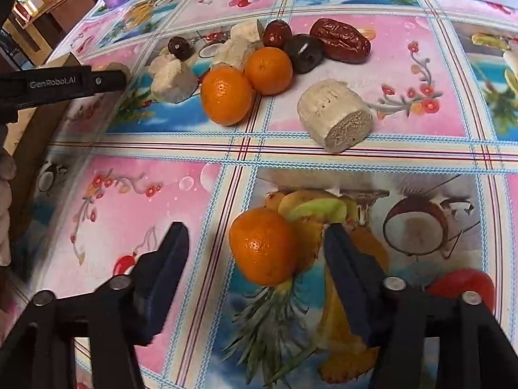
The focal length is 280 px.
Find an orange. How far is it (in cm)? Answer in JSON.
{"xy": [262, 241], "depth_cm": 10.5}
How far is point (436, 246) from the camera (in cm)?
10.7
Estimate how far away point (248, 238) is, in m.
0.107
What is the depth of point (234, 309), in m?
0.118
